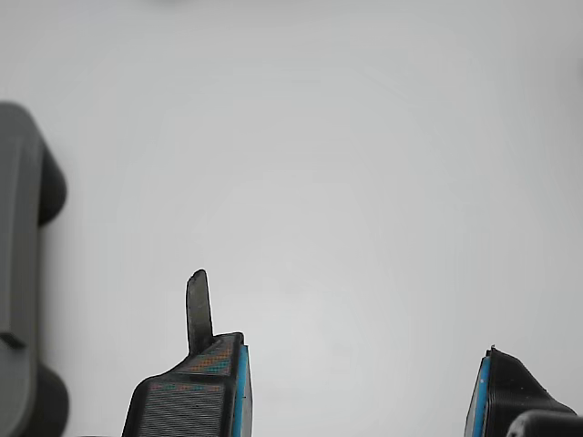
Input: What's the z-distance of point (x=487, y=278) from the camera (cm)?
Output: Roughly 30.0 cm.
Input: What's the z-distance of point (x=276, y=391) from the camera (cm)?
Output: Roughly 27.5 cm.
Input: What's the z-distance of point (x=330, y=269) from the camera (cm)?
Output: Roughly 30.1 cm.
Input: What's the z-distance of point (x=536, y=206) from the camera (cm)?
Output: Roughly 31.8 cm.
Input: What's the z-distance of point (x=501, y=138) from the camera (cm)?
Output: Roughly 33.6 cm.
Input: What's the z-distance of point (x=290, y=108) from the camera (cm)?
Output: Roughly 34.0 cm.
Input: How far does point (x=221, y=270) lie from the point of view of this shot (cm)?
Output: Roughly 29.9 cm.
